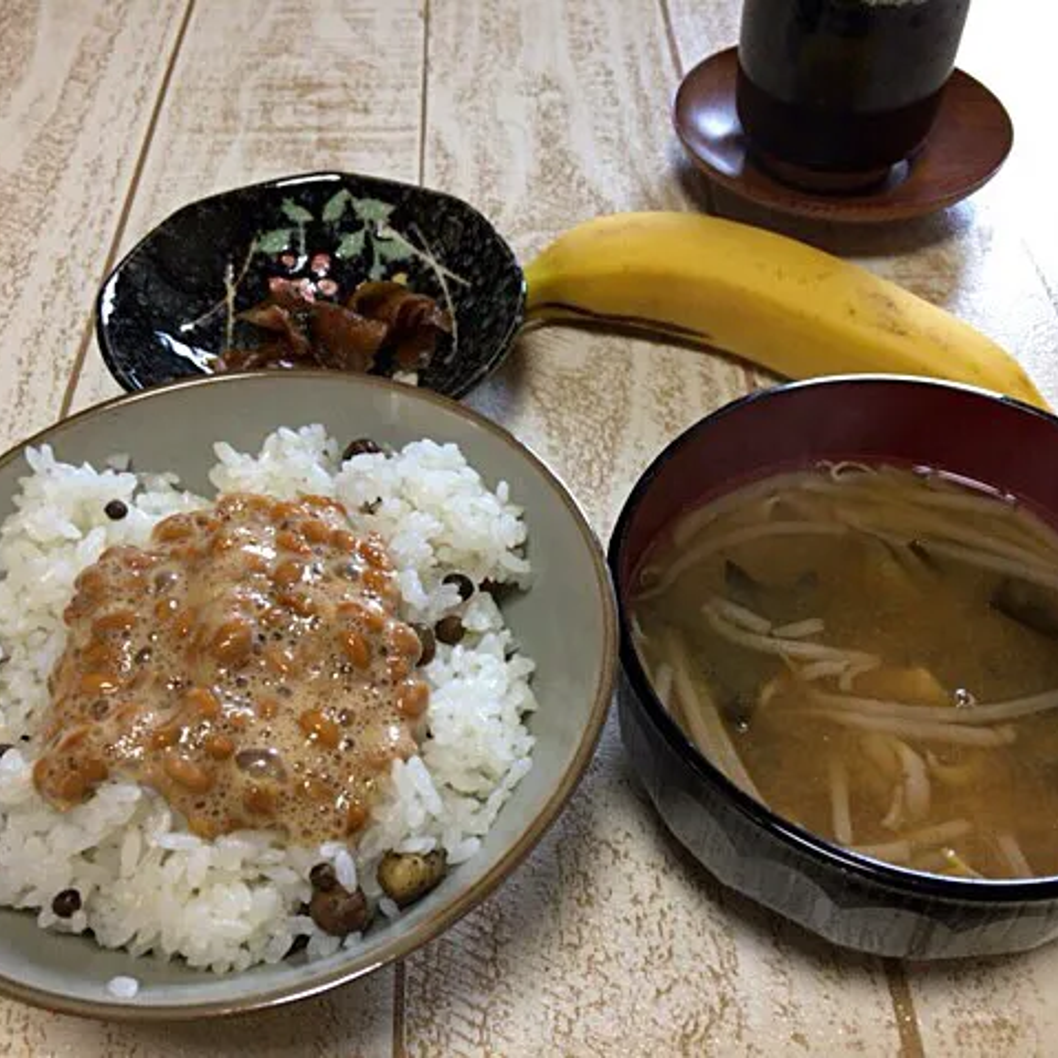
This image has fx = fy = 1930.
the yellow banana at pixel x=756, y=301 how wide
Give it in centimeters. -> approximately 3.2 cm
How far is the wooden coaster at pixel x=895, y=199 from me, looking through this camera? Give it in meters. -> approximately 0.523 m
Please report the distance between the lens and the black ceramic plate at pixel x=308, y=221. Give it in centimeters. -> approximately 51.4 cm
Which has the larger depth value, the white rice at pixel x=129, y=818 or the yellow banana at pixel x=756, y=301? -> the yellow banana
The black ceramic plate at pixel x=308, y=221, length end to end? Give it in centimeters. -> approximately 10.8 cm
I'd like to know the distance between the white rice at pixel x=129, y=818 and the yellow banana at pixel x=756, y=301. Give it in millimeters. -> approximately 212 mm
